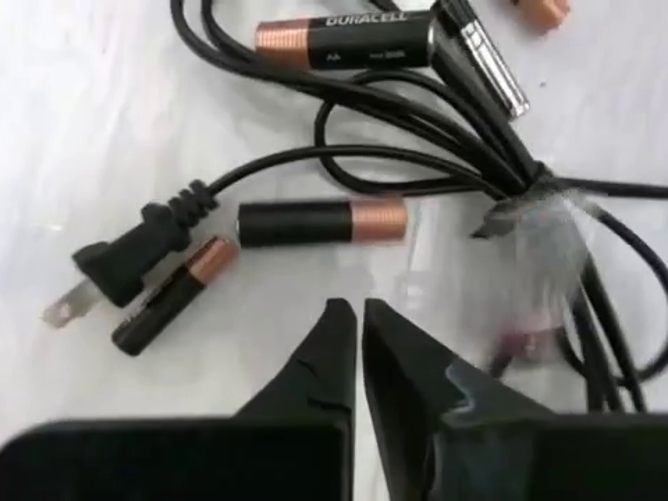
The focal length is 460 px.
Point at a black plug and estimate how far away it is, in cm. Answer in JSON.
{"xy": [116, 263], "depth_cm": 12.7}
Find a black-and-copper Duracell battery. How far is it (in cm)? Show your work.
Location: (174, 294)
Edges: (120, 348), (227, 241)
Size in the image = sqrt((227 - 120)^2 + (348 - 241)^2) = 151 px
Physical size ≈ 4.5 cm
Depth = focal length * physical size / size in the image = 460 * 4.5 / 151 = 13.7 cm
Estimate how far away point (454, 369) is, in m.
0.07
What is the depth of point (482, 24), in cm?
15.1
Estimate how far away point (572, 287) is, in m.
0.14
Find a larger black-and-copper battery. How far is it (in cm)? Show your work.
Location: (376, 41)
Edges: (255, 43), (432, 38)
Size in the image = sqrt((432 - 255)^2 + (43 - 38)^2) = 177 px
Physical size ≈ 5.2 cm
Depth = focal length * physical size / size in the image = 460 * 5.2 / 177 = 13.5 cm
